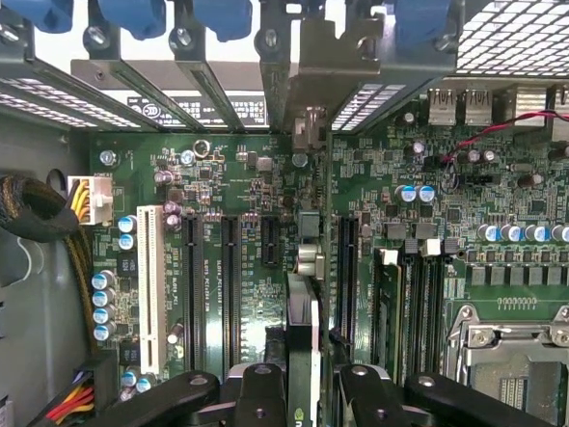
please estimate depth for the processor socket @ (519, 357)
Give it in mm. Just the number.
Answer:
205
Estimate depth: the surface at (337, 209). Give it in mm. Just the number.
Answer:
202
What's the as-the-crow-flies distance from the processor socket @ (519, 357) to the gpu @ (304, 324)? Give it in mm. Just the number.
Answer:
152
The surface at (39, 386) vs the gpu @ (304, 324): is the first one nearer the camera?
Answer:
no
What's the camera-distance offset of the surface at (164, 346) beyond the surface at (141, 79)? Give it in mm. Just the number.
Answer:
90
